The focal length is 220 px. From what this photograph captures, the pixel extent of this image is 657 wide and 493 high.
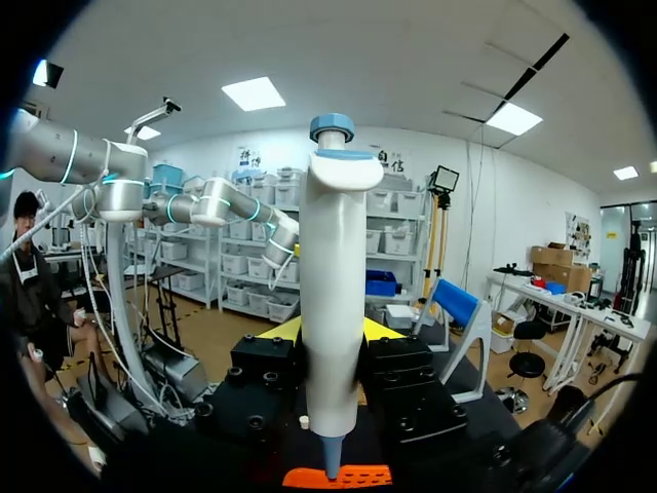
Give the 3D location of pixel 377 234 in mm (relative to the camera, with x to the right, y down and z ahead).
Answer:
(431, -52, 2074)

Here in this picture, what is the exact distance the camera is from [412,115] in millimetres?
2222

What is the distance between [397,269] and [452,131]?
203.5cm

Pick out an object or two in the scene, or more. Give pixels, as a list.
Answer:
- white pipette (331, 298)
- basket (339, 478)

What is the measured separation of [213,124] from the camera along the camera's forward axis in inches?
102.86

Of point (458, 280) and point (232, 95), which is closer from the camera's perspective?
point (232, 95)

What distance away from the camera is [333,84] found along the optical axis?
1.827m

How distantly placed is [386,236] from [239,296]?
1866 mm

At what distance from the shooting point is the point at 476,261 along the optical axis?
8.209 ft

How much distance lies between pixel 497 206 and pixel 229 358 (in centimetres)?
371.2

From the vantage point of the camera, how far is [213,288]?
266.9 cm

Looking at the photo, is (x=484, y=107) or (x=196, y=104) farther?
(x=196, y=104)

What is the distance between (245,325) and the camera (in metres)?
2.210

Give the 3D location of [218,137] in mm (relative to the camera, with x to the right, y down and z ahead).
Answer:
(-1945, -1745, 3005)

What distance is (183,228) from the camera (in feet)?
8.901

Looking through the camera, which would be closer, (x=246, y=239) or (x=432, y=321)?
(x=432, y=321)

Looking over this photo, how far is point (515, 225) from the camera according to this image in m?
2.381

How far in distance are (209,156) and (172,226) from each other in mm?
1311
